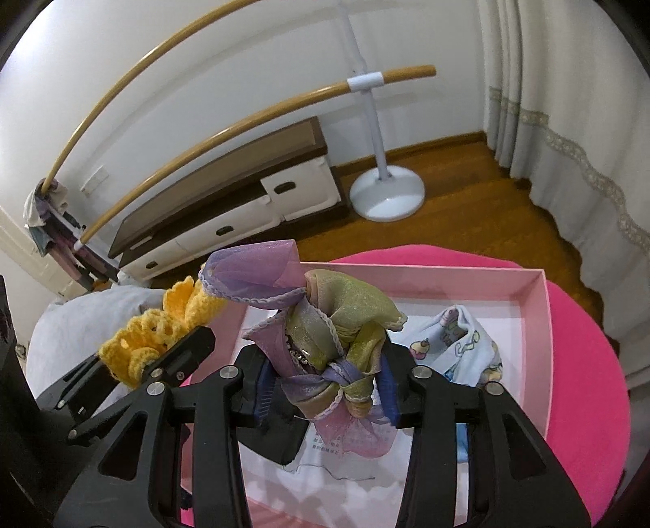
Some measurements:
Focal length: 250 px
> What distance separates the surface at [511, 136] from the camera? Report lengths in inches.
Depth: 32.9 in.
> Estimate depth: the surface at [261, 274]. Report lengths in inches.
Close to 3.4 in.
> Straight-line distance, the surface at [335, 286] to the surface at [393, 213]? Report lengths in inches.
approx 43.1 in
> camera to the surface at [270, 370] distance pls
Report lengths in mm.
Roughly 87 mm.
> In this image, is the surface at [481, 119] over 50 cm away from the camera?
Yes.
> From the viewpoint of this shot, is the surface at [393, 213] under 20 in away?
No.
